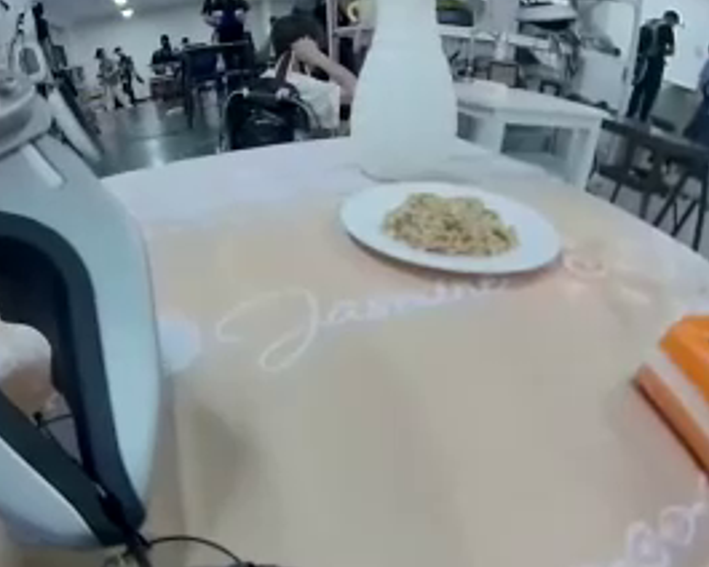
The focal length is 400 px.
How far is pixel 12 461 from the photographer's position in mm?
65

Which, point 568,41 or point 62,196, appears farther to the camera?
point 568,41

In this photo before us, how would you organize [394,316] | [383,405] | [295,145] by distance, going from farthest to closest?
[295,145] > [394,316] > [383,405]

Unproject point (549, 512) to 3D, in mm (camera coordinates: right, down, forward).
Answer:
(70, 74, 121)

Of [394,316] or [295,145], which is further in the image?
[295,145]

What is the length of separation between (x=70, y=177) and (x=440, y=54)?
0.364 m

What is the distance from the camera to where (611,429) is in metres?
0.154

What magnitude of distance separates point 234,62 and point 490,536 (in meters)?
4.436

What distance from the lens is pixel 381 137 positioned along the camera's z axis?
0.399 m

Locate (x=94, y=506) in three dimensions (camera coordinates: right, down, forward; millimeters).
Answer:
(-63, 54, 75)

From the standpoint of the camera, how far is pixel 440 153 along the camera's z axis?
403 mm

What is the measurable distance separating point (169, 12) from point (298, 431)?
5.562m

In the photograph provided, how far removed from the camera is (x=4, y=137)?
85 millimetres

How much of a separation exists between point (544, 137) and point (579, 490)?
343.2 centimetres

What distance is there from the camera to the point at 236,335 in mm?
193

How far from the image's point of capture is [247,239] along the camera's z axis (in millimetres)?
289

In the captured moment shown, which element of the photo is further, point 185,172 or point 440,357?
point 185,172

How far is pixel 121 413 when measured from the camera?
8.8 centimetres

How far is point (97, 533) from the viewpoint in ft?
0.240

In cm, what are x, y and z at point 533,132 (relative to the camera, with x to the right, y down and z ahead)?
(137.1, -116.4, 305.2)

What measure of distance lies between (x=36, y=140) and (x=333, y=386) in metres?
0.141

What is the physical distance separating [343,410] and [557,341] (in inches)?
4.79

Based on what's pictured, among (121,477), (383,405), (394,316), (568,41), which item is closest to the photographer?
(121,477)
